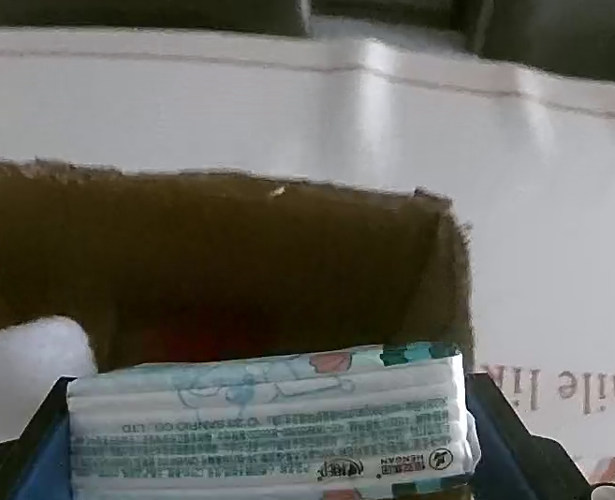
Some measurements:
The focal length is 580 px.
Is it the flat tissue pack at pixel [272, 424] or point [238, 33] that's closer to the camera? flat tissue pack at pixel [272, 424]
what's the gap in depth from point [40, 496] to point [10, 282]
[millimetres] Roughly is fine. 212
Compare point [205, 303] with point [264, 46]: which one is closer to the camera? point [205, 303]
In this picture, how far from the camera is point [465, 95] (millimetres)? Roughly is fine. 414
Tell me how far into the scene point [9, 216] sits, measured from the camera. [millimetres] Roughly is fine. 227
